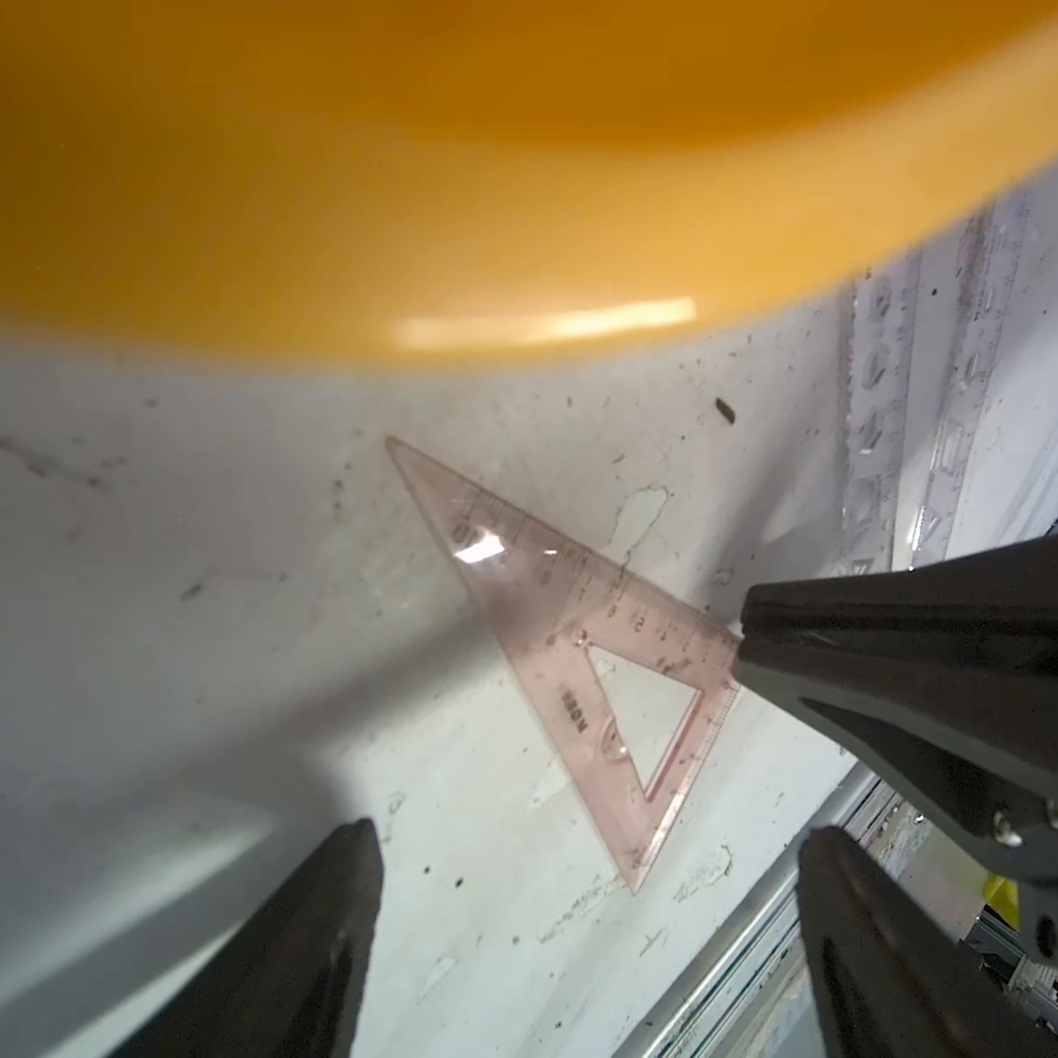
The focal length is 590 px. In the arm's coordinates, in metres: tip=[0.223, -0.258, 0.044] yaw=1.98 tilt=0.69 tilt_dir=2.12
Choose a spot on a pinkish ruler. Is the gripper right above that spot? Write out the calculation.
Pinkish ruler: pixel (562, 600)
Spot straight below the gripper: (502, 750)
Error right in the image ≈ 0.015 m
Error up in the image ≈ 0.026 m
Image right, in the arm's axes = (cos(yaw), sin(yaw)) = (cos(1.98), sin(1.98)) = (-0.398, 0.917)
Image up, in the arm's axes = (-sin(yaw), cos(yaw)) = (-0.917, -0.398)
Move = error right × image right + error up × image up = 0.015 × (-0.398, 0.917) + 0.026 × (-0.917, -0.398) = (-0.030, 0.003) m
New position = tip + move = (0.223, -0.258) + (-0.030, 0.003) = (0.193, -0.255) m
Distance to move = √((-0.030)² + 0.003²) = 0.030 m
Lined up (within 0.02 m)? 0.030 ≥ 0.02, so no
